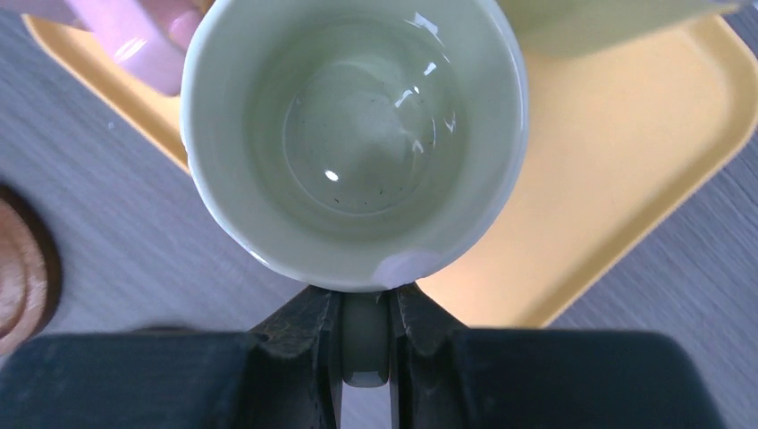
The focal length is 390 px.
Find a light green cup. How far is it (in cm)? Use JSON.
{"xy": [354, 97], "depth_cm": 13.0}
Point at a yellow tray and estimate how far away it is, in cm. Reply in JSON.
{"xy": [645, 107], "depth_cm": 19.2}
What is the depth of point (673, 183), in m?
0.20
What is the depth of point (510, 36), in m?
0.09
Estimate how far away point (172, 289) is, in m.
0.22
